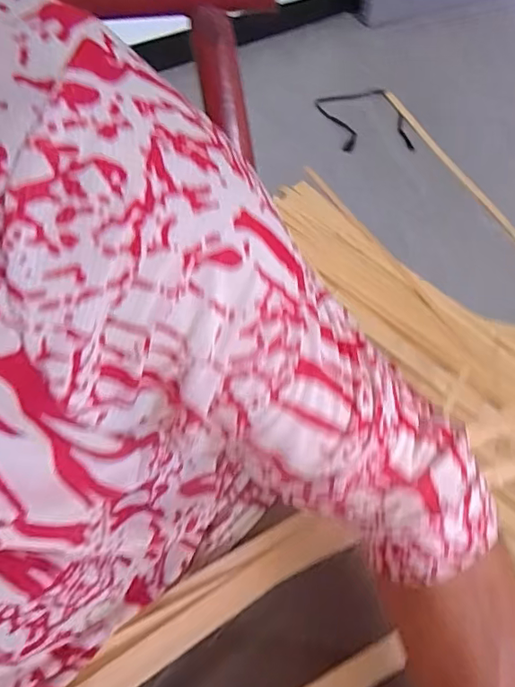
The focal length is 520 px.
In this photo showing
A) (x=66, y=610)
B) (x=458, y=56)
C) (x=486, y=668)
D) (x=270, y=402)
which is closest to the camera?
(x=270, y=402)

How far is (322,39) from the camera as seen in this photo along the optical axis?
1489 mm

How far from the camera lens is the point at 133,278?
166 mm

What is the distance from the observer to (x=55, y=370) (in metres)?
0.176

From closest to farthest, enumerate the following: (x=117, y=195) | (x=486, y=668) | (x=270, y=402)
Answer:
1. (x=117, y=195)
2. (x=270, y=402)
3. (x=486, y=668)

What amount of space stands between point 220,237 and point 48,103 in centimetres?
6.2

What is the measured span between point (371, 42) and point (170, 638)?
5.495 feet

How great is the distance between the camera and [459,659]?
270mm

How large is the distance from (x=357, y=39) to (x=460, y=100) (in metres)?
0.403

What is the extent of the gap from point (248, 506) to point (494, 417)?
22.20 inches

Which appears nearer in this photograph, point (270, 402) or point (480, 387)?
point (270, 402)

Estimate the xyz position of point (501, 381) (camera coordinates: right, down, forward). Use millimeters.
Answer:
(408, 59, 845)

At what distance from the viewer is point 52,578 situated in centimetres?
29.5

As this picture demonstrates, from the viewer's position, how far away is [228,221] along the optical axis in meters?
0.175

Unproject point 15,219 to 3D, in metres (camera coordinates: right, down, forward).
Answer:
(-0.059, -0.034, 0.142)

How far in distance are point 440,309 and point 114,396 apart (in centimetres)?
83.0

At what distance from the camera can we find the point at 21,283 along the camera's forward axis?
0.498 ft

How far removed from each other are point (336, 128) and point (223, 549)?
1.091m

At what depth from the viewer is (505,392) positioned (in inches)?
32.83

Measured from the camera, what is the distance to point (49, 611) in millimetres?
322

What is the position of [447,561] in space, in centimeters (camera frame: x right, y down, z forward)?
(9.5, 10.1, 27.0)

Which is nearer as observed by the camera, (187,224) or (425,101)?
(187,224)

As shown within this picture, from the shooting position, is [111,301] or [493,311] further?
[493,311]
